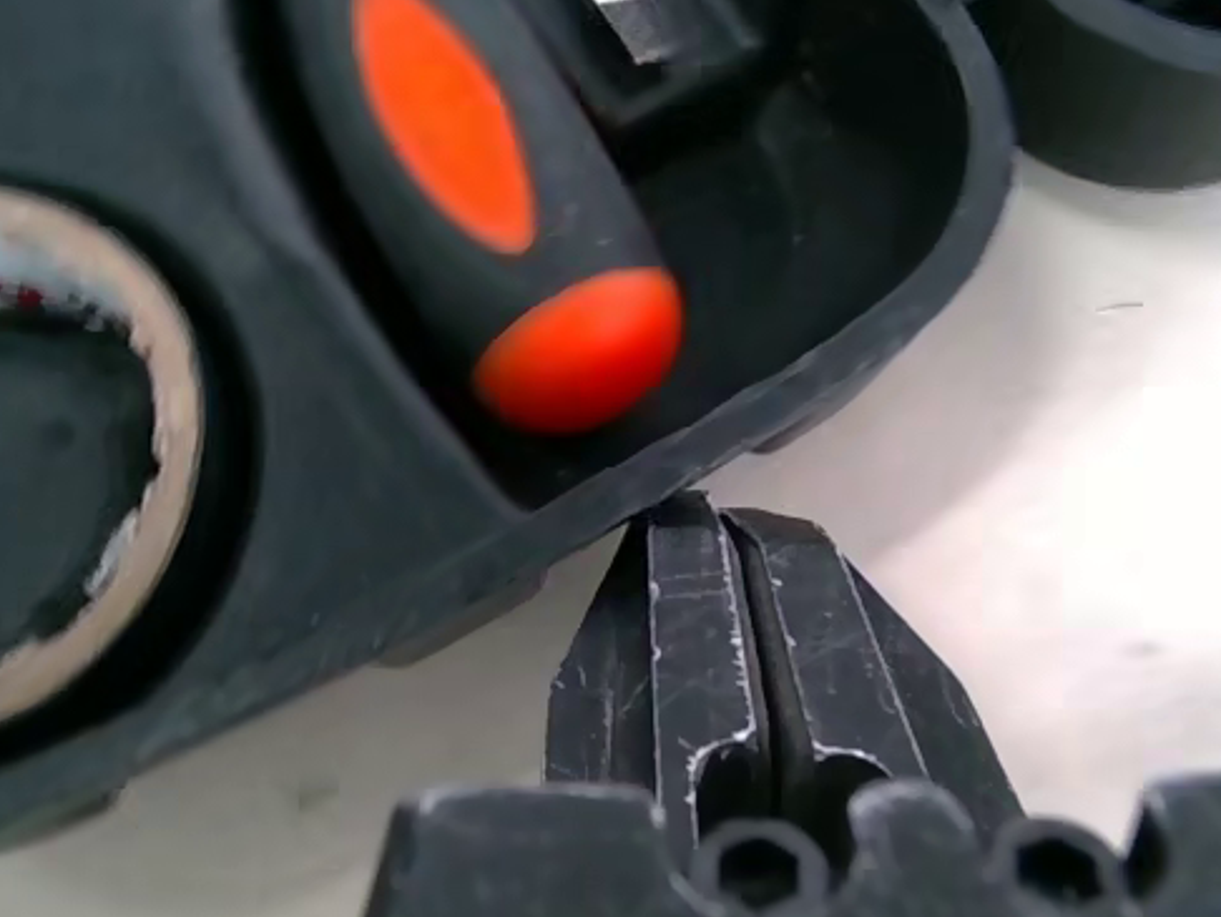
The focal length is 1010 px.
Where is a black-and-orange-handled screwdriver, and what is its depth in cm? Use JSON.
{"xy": [491, 192], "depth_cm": 9.9}
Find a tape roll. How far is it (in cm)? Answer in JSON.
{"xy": [26, 355], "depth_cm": 10.1}
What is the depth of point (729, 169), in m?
0.129
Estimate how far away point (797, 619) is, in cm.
7.6
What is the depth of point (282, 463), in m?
0.093
